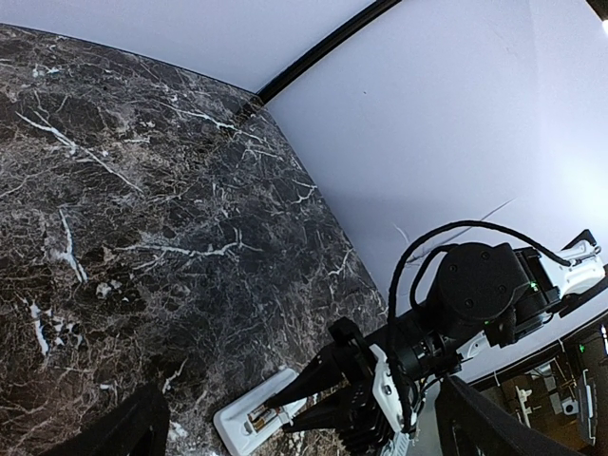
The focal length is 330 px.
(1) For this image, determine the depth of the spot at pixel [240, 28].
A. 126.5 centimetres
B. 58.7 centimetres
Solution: B
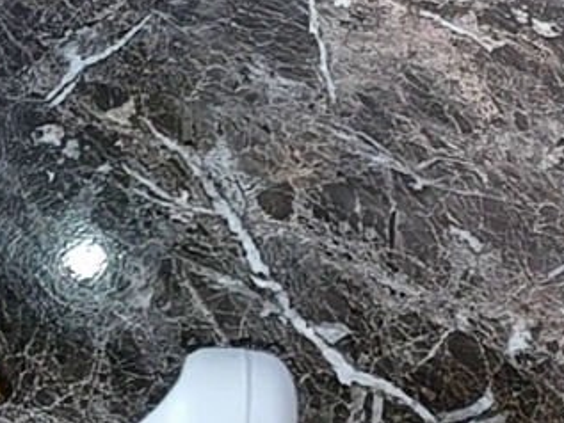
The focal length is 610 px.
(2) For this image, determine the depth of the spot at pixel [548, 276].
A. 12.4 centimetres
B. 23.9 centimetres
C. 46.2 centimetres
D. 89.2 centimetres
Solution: B
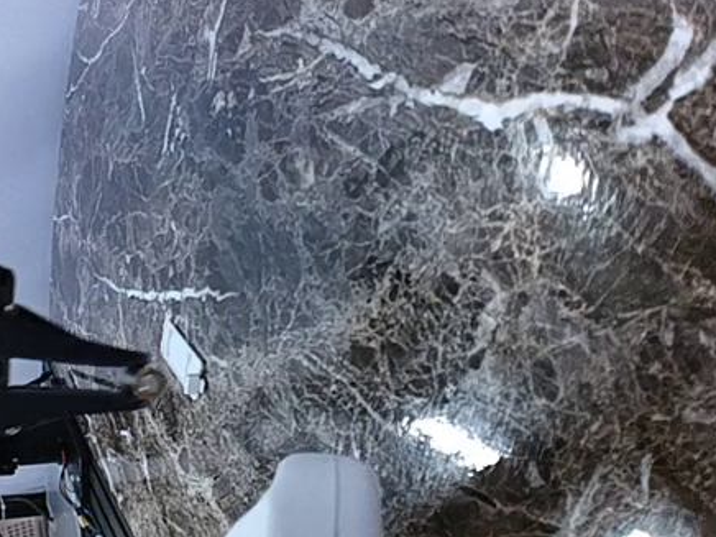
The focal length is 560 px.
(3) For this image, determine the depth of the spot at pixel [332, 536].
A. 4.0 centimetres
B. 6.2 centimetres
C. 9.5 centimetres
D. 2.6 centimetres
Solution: B
